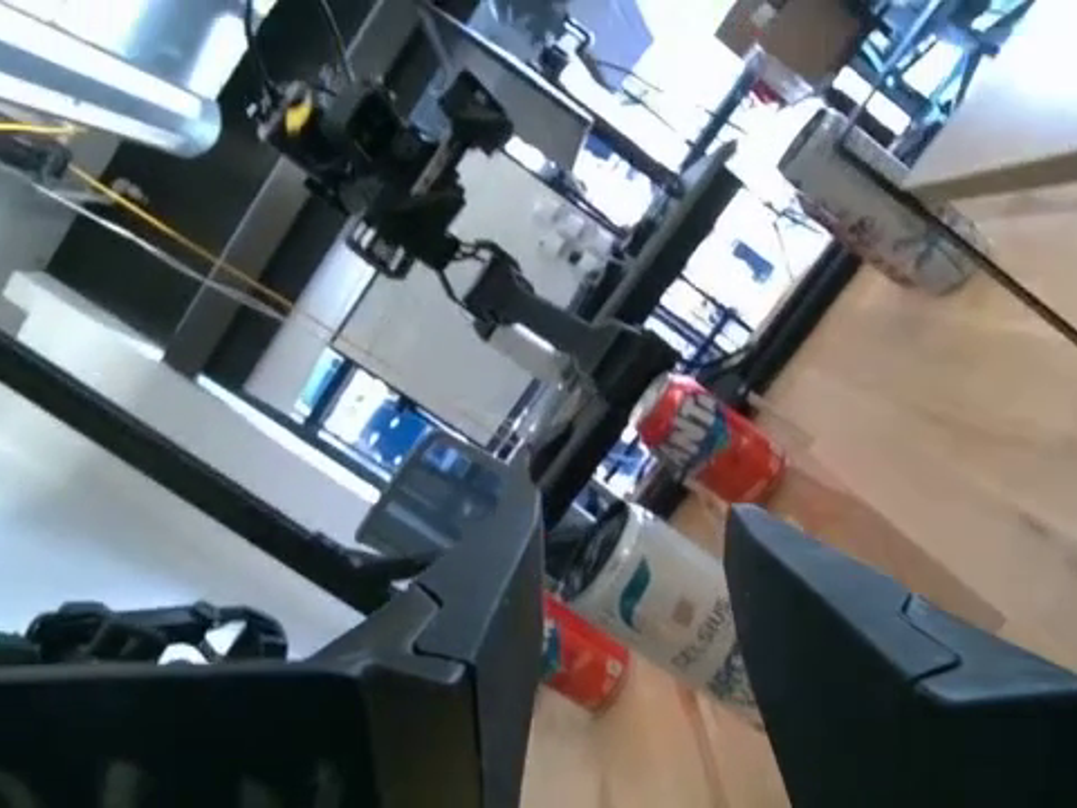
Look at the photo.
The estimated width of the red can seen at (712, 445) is 6.5 centimetres.
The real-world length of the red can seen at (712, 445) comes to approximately 12.6 centimetres.
